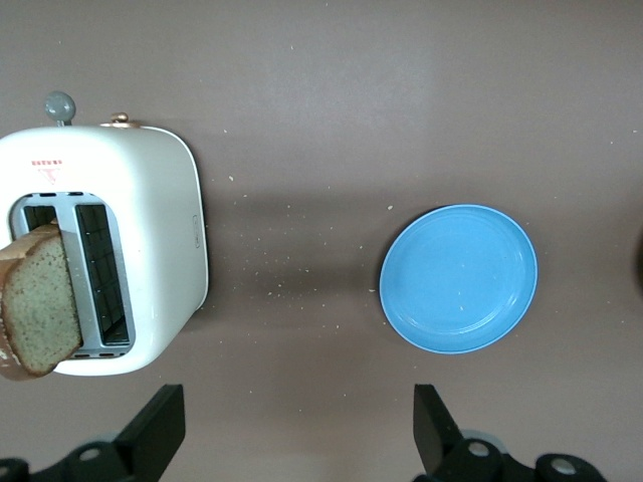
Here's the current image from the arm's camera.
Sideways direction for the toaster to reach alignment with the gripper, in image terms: right.
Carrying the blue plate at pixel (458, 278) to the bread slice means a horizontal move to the left in the frame.
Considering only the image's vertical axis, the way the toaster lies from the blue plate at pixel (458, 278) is up.
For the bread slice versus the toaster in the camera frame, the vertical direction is down.
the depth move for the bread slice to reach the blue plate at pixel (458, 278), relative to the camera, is farther
